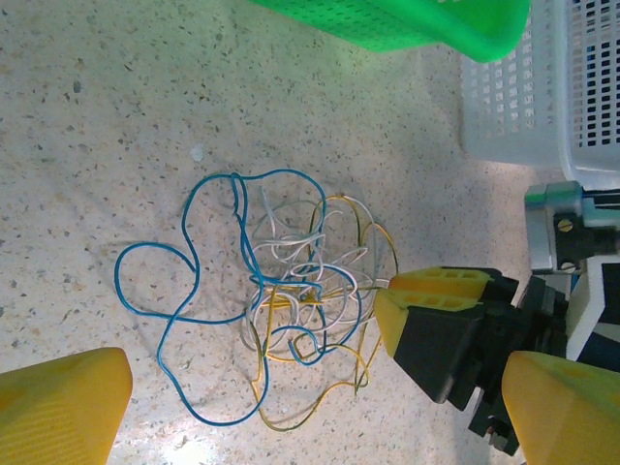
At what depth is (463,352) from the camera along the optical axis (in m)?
0.192

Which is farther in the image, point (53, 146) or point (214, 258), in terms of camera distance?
point (214, 258)

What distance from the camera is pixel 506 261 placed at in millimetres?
458

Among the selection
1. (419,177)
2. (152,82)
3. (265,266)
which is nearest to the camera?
(152,82)

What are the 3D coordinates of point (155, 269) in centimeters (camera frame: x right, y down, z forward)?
(-8.1, 2.0, 19.8)

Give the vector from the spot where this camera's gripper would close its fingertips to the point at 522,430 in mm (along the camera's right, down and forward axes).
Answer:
(48, 11, -7)

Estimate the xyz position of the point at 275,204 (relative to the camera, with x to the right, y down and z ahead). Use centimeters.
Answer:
(-2.2, -1.8, 24.5)

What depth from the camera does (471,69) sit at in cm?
36.6

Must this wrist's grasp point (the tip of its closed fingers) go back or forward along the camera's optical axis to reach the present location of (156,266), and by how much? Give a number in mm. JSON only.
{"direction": "forward", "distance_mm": 105}

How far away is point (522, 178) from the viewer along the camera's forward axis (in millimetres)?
486

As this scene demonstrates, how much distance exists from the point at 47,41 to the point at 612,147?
560 mm

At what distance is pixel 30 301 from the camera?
16.4cm

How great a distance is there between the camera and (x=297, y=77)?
256 millimetres

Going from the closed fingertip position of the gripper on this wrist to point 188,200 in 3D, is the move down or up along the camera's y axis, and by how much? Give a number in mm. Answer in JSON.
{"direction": "up", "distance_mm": 52}

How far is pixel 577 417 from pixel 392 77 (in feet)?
0.986

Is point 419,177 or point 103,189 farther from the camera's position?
point 419,177

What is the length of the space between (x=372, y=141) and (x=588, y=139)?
1.120 ft

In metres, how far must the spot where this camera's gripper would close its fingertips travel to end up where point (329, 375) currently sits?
0.197

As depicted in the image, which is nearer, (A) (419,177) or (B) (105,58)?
(B) (105,58)

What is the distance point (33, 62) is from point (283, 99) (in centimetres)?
13.5

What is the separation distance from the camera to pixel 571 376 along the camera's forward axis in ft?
0.245

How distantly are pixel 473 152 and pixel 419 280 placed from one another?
0.645 feet

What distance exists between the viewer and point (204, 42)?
0.214 metres

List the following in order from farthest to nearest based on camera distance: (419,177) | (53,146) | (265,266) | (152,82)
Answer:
(419,177), (265,266), (152,82), (53,146)

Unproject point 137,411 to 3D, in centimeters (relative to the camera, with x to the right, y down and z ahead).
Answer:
(-8.9, 9.2, 19.2)

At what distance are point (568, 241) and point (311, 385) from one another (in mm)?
183

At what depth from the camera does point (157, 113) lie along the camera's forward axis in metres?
0.197
